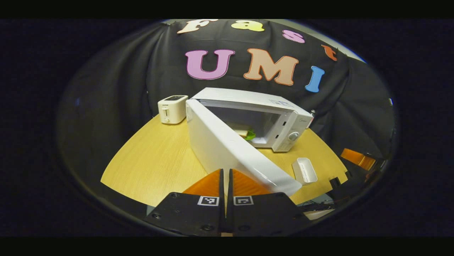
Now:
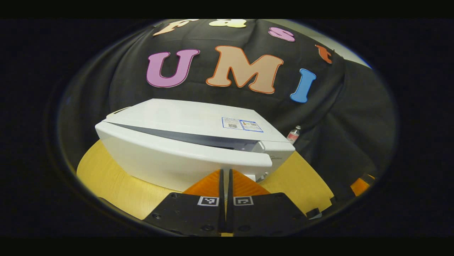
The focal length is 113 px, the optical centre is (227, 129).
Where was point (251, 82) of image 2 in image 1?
[276, 76]
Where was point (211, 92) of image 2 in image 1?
[247, 84]
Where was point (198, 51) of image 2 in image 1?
[233, 51]
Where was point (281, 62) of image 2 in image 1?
[297, 61]
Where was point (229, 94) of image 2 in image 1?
[260, 85]
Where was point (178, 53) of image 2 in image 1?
[215, 52]
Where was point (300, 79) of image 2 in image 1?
[312, 74]
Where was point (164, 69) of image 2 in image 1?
[204, 64]
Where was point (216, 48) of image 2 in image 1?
[248, 50]
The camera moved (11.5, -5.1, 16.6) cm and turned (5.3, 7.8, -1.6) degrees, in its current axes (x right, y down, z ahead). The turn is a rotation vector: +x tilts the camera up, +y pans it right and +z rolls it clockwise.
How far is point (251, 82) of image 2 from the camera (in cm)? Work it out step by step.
Same point in image 1: (276, 76)
Lens distortion: too large to triangulate
Depth by eye ~ 48.5 cm
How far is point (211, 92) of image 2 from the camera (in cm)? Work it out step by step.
Same point in image 1: (247, 84)
Lens distortion: too large to triangulate
Depth by eye ~ 51.2 cm
